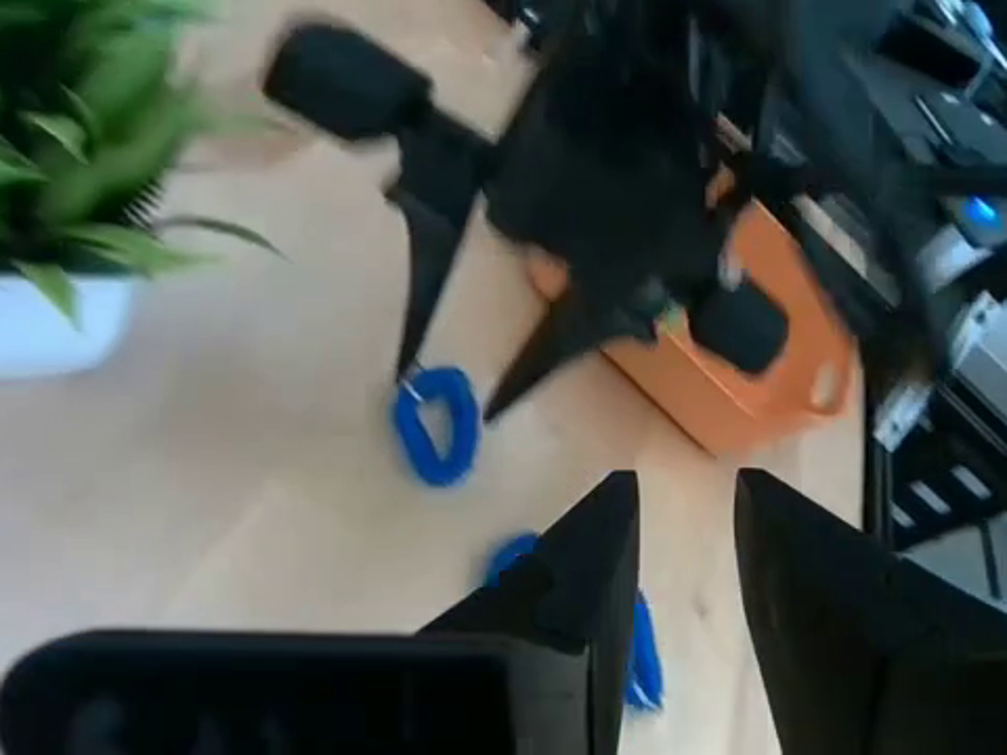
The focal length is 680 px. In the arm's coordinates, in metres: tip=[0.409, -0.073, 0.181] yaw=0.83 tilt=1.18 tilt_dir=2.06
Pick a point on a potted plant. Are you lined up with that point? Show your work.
Potted plant: at (66, 116)
Where the gripper would land if lowered vertically: (285, 733)
Error right in the image ~ -0.114 m
Error up in the image ~ 0.085 m
Image right, in the arm's axes = (cos(yaw), sin(yaw)) = (cos(0.83), sin(0.83)) = (0.675, 0.738)
Image up, in the arm's axes = (-sin(yaw), cos(yaw)) = (-0.738, 0.675)
Move = error right * image right + error up * image up = -0.114 * (0.675, 0.738) + 0.085 * (-0.738, 0.675) = (-0.140, -0.027) m
New position = tip + move = (0.409, -0.073) + (-0.140, -0.027) = (0.269, -0.100) m
Distance to move = sqrt((-0.140)**2 + (-0.027)**2) = 0.143 m
Lined up (within 0.02 m)? 0.143 >= 0.02, so no
